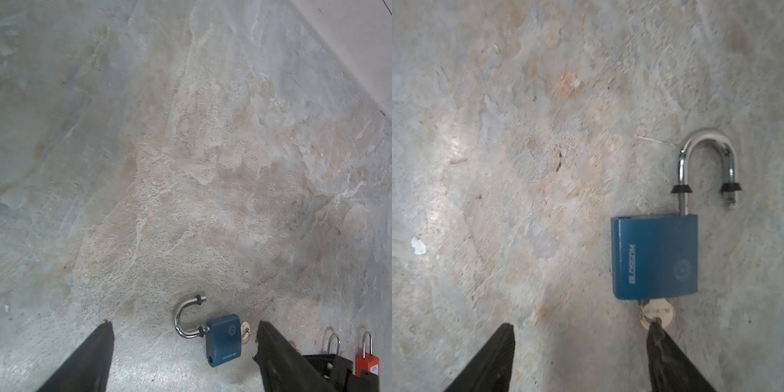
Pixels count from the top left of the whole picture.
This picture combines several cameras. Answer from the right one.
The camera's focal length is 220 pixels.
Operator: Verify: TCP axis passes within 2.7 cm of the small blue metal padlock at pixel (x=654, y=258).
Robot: No.
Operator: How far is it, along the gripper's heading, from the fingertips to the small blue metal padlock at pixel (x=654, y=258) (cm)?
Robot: 2.6 cm.
